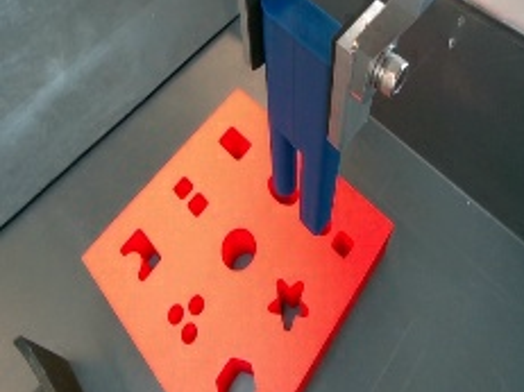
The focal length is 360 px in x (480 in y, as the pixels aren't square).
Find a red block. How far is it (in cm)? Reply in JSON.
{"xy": [159, 209], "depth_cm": 37.7}
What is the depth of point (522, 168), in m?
0.357
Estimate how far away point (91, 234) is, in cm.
42.4
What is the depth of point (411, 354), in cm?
34.7
